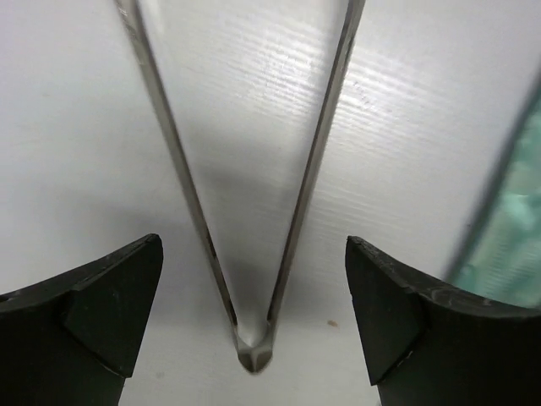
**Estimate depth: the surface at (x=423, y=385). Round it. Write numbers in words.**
Three inches

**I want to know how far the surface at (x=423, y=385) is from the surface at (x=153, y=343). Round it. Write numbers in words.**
Seven inches

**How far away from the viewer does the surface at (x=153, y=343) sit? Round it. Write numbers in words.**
Nine inches

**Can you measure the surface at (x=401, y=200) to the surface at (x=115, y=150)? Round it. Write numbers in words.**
Seven inches

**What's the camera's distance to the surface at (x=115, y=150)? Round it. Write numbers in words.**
Seven inches

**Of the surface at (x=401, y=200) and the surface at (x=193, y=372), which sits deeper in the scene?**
The surface at (x=193, y=372)

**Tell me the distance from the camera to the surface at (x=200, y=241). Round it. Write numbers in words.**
Eight inches

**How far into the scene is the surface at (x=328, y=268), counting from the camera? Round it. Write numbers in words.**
Eight inches

